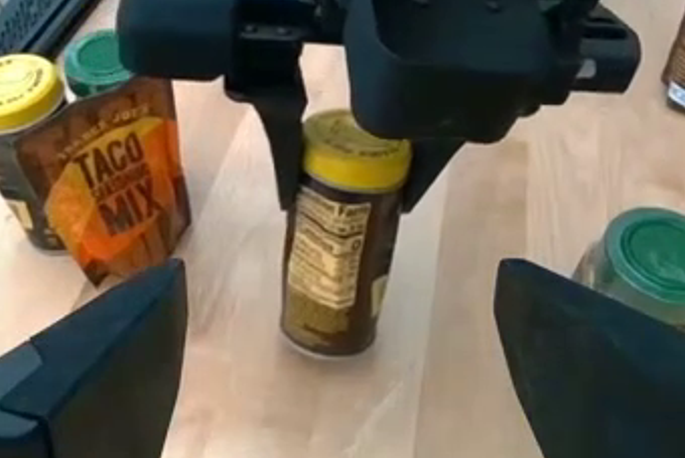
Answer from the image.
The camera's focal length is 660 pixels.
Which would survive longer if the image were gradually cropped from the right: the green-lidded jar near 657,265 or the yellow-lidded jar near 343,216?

the yellow-lidded jar

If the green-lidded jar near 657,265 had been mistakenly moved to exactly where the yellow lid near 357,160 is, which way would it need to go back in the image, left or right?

right

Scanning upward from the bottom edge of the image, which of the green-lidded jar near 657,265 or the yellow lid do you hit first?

the green-lidded jar

